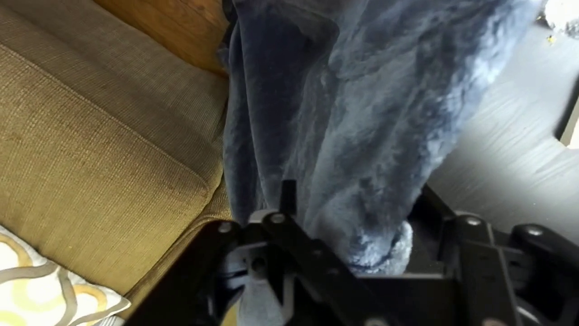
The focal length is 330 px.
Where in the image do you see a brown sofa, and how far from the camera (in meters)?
(112,149), 0.533 meters

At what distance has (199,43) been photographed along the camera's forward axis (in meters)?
0.891

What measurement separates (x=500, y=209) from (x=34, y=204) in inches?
30.45

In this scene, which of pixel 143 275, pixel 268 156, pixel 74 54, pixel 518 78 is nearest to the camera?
pixel 268 156

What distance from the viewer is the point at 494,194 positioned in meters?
0.521

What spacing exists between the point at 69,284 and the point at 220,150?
0.375 metres

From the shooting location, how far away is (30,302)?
56.5 cm

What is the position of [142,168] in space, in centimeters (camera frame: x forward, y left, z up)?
(55.9, 25.2, -0.7)

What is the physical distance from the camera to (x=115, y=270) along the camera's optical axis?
65.5 centimetres

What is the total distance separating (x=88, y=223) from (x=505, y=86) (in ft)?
2.250

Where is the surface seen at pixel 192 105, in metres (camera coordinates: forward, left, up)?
(0.762, 0.229, 0.135)

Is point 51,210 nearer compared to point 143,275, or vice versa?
point 51,210

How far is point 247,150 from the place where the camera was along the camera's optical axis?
0.561 m

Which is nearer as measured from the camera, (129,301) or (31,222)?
(31,222)

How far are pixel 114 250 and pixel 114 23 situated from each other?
525 millimetres

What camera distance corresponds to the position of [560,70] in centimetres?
41.5

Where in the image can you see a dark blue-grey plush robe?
[352, 112]

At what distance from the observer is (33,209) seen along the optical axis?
56.8 cm

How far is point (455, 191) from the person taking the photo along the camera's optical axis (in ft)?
1.703
